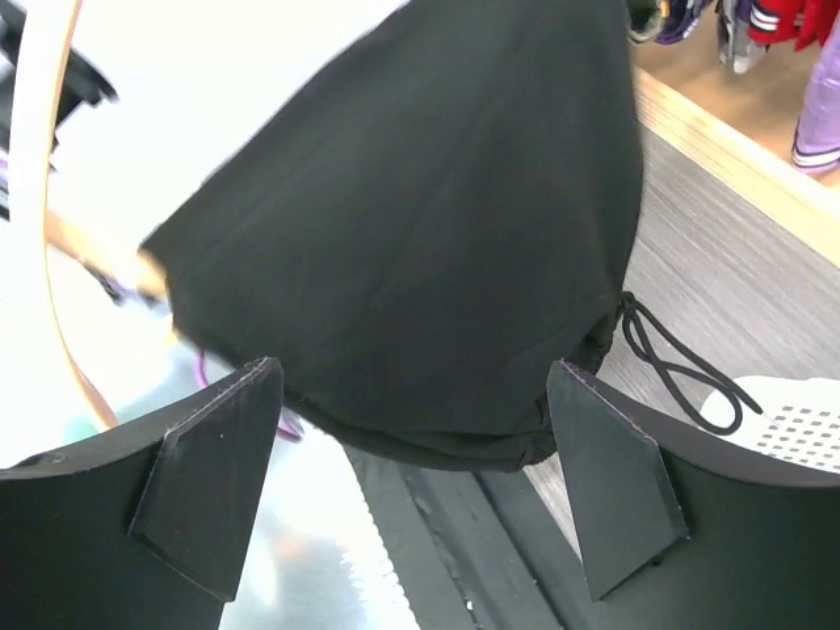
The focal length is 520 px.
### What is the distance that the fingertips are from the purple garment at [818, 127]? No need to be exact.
430 mm

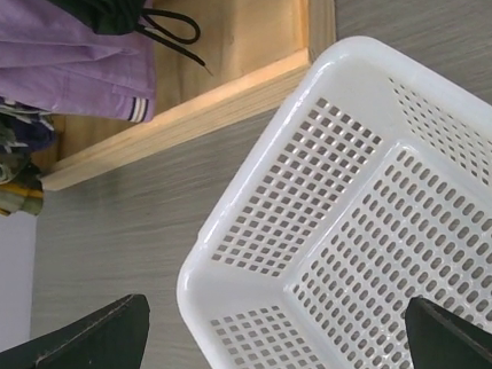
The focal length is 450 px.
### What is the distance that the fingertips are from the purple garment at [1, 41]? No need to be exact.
371 mm

